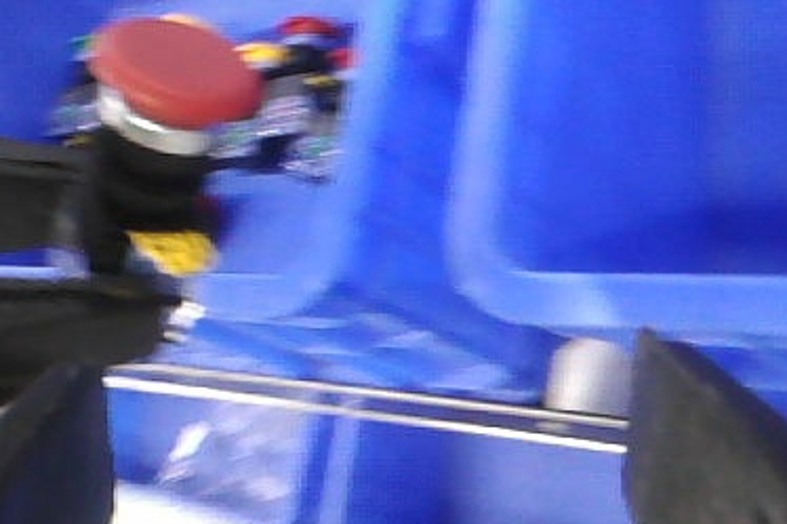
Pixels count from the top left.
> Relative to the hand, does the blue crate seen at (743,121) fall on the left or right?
Right
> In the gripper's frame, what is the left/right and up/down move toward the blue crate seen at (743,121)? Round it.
Right 16 centimeters and down 7 centimeters
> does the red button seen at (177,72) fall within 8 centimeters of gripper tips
No
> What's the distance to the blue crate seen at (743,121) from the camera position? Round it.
44 centimeters
